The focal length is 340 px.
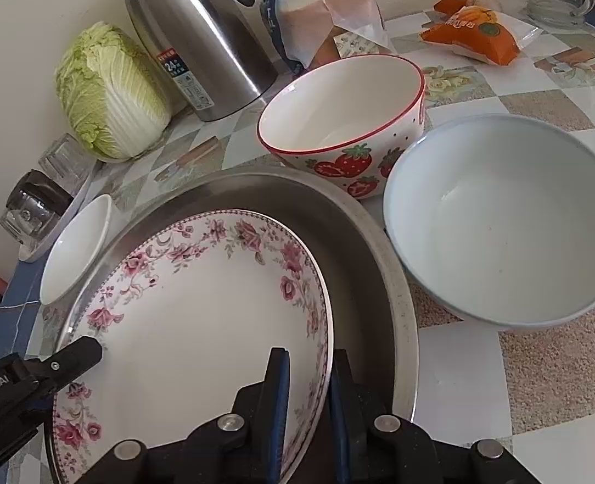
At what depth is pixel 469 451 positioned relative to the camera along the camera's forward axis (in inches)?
2.50

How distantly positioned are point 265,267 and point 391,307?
3.07 inches

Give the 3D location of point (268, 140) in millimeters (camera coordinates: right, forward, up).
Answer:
(-19, 212, 66)

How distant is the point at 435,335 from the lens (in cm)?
15.4

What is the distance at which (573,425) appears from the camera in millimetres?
96

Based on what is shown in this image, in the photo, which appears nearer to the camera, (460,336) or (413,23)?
(460,336)

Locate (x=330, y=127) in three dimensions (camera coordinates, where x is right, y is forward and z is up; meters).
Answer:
(0.027, 0.264, 0.094)

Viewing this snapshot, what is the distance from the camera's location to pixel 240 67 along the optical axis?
0.373 m

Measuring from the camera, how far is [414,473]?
0.054 meters

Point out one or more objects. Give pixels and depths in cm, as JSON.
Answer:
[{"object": "steel thermal jug", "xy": [192, 29], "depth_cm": 32.2}, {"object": "wide steel basin", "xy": [369, 278], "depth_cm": 12.4}, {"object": "strawberry bowl", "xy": [348, 117], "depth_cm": 26.1}, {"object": "napa cabbage", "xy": [112, 91], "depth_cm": 36.3}, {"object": "checked tablecloth", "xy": [572, 377], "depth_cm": 10.9}, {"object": "large plain white bowl", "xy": [511, 223], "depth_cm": 15.0}]

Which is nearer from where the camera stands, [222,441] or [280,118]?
[222,441]

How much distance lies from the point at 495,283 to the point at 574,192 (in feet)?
0.210

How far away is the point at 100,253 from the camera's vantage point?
0.749ft

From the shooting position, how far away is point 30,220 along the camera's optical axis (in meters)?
0.459

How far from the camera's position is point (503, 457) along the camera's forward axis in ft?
0.178

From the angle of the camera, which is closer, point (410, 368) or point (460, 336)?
point (410, 368)

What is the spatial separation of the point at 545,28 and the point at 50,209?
2.599 ft

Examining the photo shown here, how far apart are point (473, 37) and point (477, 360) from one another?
287 millimetres
